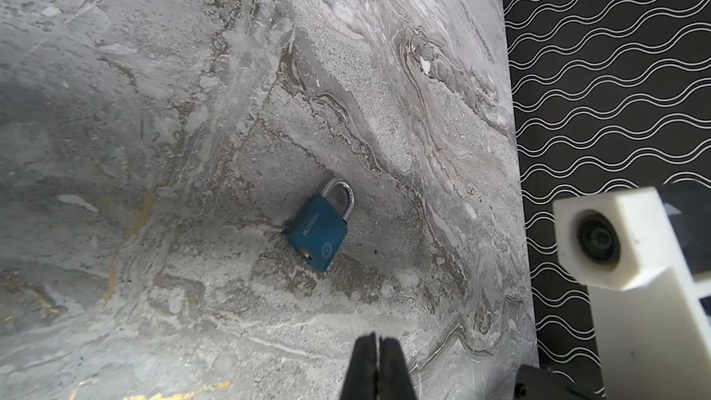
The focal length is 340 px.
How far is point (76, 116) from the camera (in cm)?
15.1
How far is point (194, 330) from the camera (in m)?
0.177
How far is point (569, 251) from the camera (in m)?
0.139
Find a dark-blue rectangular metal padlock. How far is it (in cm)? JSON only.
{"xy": [319, 229], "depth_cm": 22.9}
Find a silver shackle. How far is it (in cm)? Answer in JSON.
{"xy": [336, 181], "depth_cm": 25.8}
